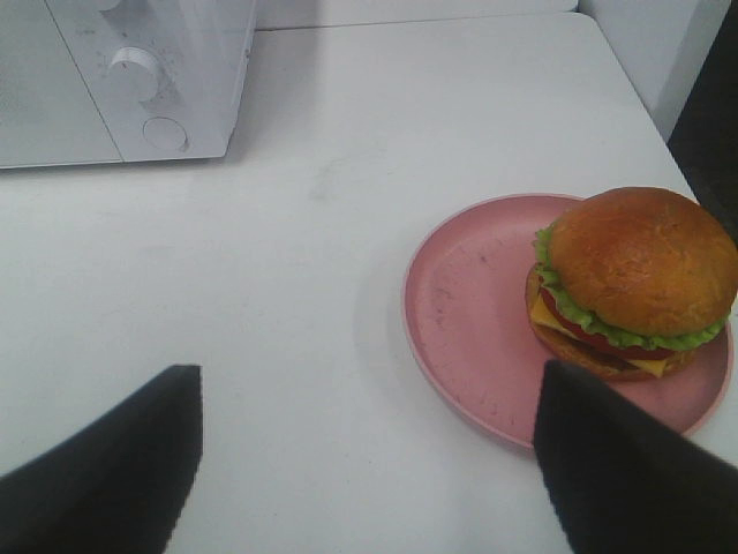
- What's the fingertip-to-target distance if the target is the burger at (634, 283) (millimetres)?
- Distance is 232 millimetres.
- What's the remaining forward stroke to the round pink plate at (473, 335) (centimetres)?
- That'd be 25.3 centimetres.
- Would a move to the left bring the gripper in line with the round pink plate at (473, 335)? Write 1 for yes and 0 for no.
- 0
